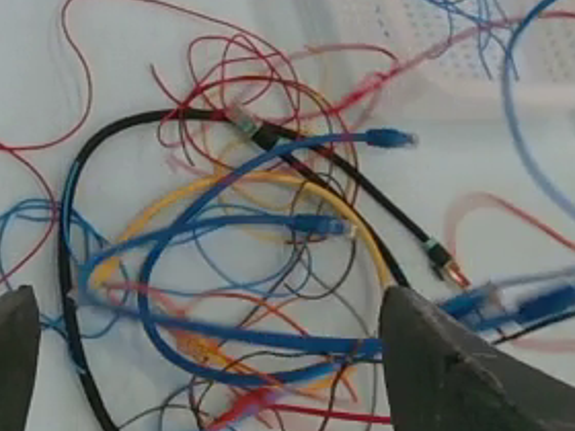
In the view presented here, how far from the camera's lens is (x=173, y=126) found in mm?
526

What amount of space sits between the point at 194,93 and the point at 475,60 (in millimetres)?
270

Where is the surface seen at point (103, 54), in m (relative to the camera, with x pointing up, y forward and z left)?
(0.107, 0.524, 0.123)

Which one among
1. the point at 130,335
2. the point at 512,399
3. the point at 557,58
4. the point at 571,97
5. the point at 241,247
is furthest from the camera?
the point at 557,58

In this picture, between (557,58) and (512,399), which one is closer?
(512,399)

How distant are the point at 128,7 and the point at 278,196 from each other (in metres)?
0.168

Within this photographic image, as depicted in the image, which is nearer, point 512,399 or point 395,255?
point 512,399

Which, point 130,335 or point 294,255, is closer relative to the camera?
point 130,335

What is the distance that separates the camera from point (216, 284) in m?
0.492

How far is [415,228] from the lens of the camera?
0.583m

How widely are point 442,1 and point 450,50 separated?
51mm

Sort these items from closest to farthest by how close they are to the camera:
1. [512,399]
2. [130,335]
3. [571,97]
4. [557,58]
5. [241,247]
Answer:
[512,399] → [130,335] → [241,247] → [571,97] → [557,58]

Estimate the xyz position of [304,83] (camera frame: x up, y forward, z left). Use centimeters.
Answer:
(9.8, 59.6, -1.2)

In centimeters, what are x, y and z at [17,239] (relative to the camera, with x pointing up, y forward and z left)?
(-1.3, 44.5, 15.4)

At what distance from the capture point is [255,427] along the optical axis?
465mm

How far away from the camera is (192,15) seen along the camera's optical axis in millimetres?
572

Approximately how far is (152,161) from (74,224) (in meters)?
0.071

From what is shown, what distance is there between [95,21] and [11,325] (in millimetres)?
442

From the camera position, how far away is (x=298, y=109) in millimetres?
581

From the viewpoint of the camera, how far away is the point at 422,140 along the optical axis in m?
0.629

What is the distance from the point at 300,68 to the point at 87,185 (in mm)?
200

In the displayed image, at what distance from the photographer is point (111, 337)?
0.447 metres

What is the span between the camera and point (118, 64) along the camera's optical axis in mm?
526
